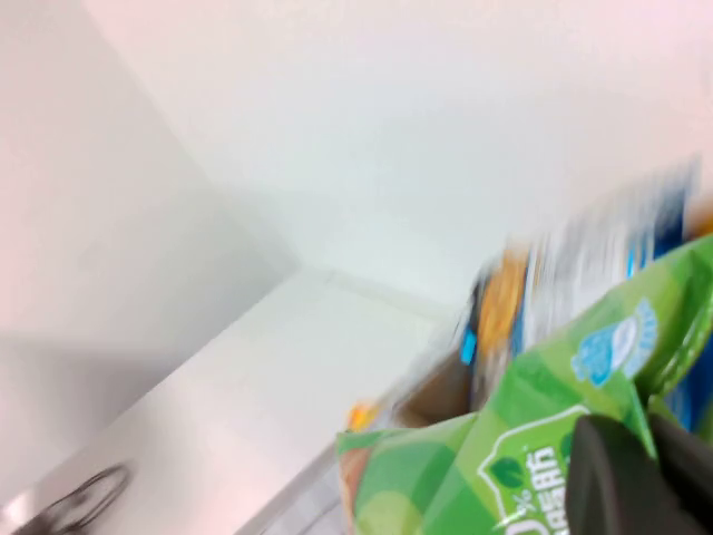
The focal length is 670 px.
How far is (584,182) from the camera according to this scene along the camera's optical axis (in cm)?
51.1

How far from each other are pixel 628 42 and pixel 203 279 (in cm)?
115.2

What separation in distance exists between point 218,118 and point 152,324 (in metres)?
0.509

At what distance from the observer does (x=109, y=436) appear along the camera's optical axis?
46.05 inches

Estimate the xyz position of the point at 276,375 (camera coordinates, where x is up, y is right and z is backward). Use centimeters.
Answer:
(-13.9, -11.7, -101.6)

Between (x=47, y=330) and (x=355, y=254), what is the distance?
0.671 metres

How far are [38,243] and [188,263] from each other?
0.940 ft

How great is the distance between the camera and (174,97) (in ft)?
4.043

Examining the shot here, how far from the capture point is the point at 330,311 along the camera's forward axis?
1096 mm

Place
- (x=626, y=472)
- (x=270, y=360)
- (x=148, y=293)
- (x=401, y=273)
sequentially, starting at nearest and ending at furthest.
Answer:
(x=626, y=472), (x=401, y=273), (x=270, y=360), (x=148, y=293)

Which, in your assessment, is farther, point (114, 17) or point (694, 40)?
point (114, 17)

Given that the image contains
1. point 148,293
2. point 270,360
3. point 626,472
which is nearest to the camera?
point 626,472

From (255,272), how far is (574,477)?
4.615ft

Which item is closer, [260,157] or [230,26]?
[230,26]

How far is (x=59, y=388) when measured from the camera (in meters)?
1.345

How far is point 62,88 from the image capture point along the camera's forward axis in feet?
4.048

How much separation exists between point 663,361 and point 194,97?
1.117 m

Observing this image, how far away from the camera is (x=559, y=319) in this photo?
37.6 cm

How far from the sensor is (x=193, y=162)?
137.9cm

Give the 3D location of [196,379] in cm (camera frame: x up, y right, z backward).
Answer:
(-16.7, -27.1, -116.5)

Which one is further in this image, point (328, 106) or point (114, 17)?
point (114, 17)

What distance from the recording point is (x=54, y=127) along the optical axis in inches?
48.80

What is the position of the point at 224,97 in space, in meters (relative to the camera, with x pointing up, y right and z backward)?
(0.279, -0.196, -1.025)
